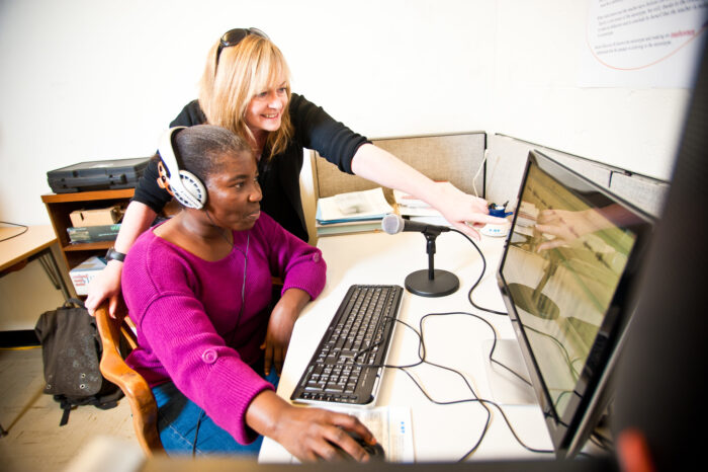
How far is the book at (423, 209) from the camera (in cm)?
152.6
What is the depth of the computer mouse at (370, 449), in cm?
56.0
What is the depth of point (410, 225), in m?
0.997
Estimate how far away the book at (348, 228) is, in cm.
151.9
